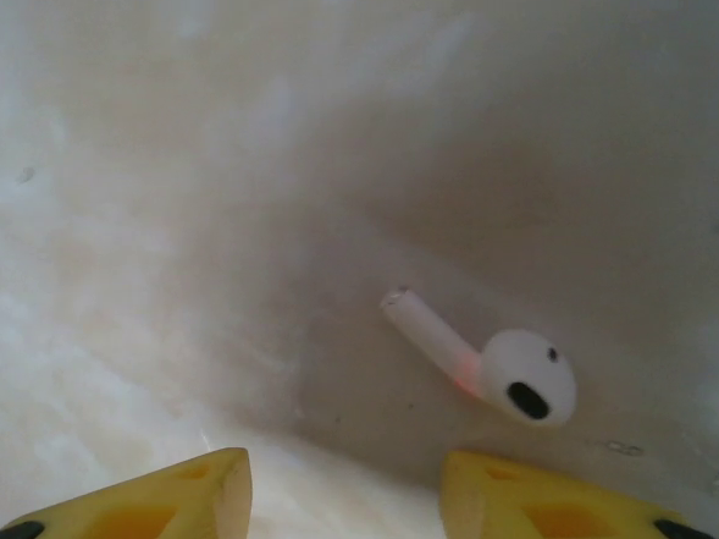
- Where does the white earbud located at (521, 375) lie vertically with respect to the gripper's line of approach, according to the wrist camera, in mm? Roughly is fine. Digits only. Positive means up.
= +25
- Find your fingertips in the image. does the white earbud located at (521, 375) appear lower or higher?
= higher
